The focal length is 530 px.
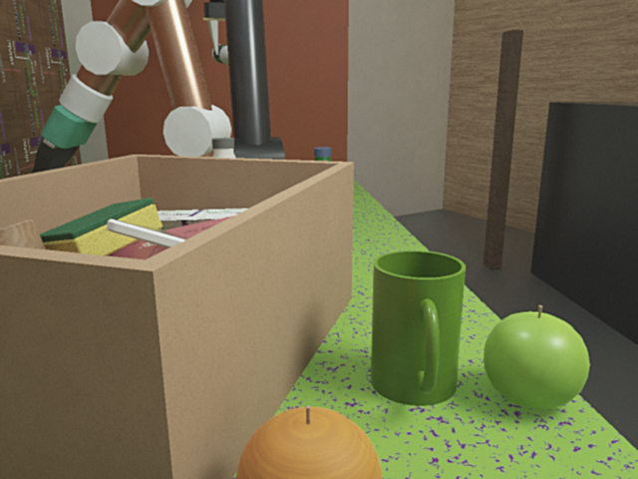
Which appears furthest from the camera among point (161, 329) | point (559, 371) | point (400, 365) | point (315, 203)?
point (315, 203)

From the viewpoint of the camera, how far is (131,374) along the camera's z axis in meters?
0.273

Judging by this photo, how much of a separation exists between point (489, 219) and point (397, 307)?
2.570m

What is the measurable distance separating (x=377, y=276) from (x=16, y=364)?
0.260 m

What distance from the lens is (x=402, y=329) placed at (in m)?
0.424

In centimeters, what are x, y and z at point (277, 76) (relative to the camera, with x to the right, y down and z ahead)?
(-12.7, -49.9, 162.4)

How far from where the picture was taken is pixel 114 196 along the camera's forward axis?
2.141 ft

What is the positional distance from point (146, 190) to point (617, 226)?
199.0 cm

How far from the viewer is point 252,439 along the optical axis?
297mm

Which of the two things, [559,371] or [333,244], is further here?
[333,244]

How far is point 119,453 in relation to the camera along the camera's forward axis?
0.955ft

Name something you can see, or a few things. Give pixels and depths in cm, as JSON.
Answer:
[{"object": "mug", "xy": [408, 329], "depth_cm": 42.2}, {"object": "sponge", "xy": [95, 231], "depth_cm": 44.2}]

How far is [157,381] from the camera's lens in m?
0.269

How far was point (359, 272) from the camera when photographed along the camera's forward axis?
756 millimetres

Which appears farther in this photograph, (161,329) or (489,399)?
(489,399)

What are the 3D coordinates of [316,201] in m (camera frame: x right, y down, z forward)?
(-0.002, -0.036, 0.491)

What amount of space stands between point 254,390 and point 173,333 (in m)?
0.129

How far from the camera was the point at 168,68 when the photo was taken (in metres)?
0.824
